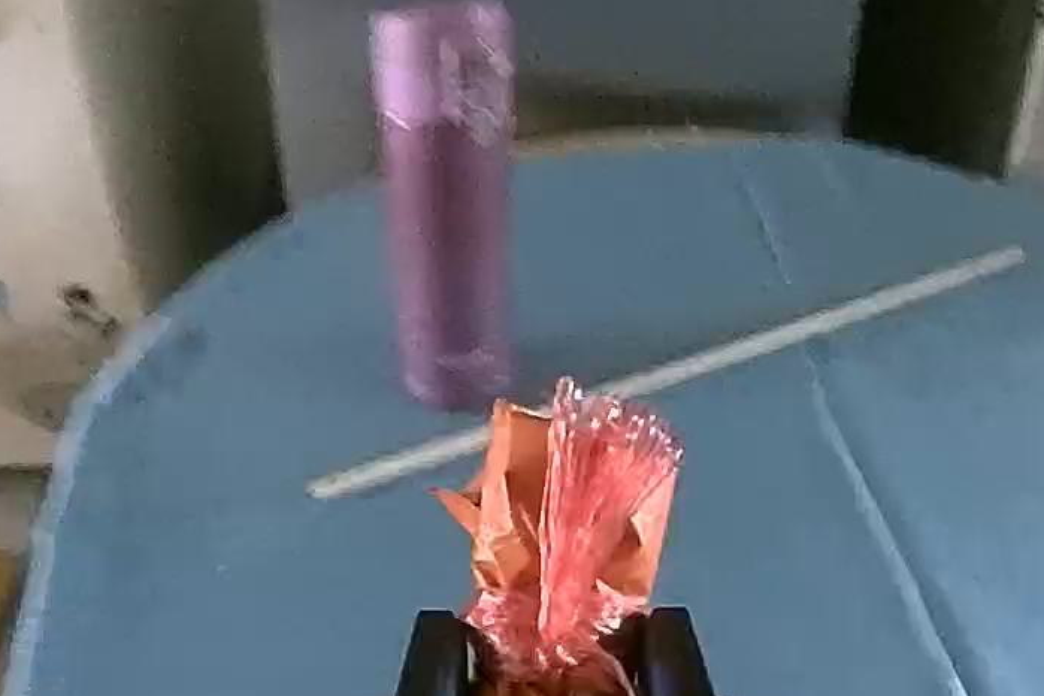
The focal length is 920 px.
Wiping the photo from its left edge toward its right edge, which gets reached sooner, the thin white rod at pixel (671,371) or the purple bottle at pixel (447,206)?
the purple bottle
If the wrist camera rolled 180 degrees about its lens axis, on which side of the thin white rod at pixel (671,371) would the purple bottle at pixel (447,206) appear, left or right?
right
